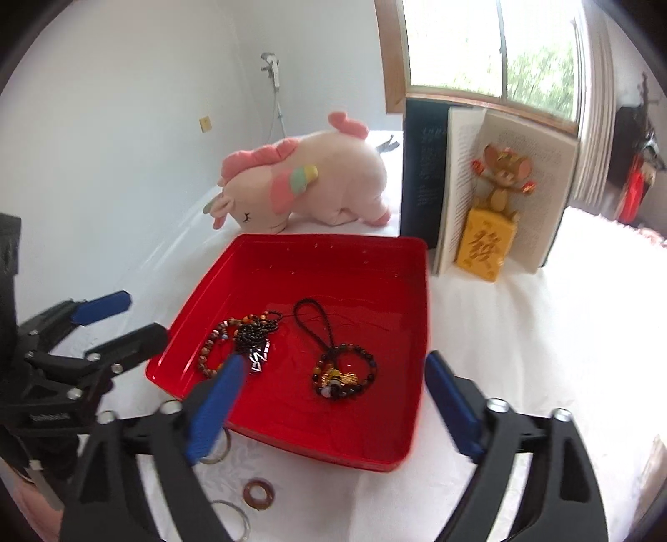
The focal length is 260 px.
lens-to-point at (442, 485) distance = 147 mm
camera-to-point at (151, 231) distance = 1011 mm
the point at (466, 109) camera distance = 199 mm
